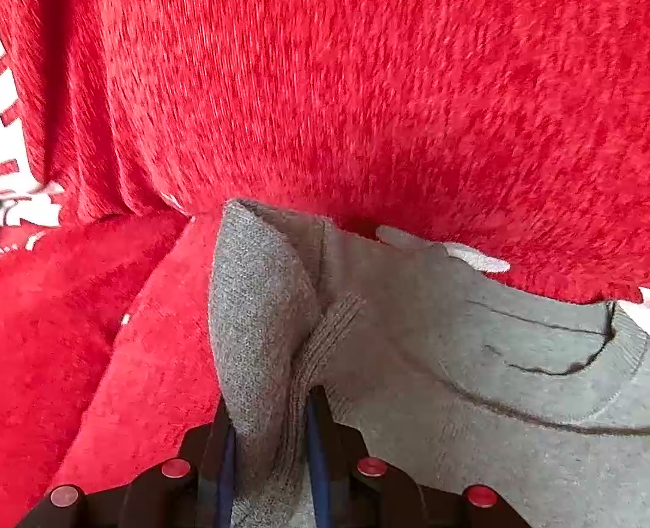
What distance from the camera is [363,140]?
6.80 inches

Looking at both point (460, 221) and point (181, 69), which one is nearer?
point (181, 69)

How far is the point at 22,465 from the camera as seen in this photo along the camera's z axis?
21.3cm

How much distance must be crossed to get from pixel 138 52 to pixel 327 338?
19.4cm

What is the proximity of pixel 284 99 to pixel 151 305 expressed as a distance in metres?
0.198

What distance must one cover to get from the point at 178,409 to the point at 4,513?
0.804ft

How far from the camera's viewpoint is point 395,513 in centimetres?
6.0

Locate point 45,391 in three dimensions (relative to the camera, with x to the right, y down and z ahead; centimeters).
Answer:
(-25.5, 11.3, 25.2)

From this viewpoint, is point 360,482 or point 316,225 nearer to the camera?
point 360,482

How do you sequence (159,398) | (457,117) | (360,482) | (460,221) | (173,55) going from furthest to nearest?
(159,398), (460,221), (173,55), (457,117), (360,482)

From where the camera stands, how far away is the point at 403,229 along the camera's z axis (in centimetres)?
22.7

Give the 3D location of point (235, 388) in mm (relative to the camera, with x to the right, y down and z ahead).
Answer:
(-27, 38, 105)

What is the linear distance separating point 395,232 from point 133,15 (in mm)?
208

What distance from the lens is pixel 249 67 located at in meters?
0.159

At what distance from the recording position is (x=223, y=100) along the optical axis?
0.178m

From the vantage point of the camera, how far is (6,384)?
24.9 cm

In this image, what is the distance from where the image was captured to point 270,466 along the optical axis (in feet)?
0.336

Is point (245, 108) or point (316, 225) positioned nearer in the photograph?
point (316, 225)

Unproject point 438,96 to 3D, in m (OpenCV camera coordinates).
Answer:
(0.050, -0.071, 0.140)

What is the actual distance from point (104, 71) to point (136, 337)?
21.4cm

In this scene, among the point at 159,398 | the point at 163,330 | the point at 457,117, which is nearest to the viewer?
the point at 457,117

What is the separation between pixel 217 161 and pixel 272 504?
7.75 inches

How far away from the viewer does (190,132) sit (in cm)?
20.8
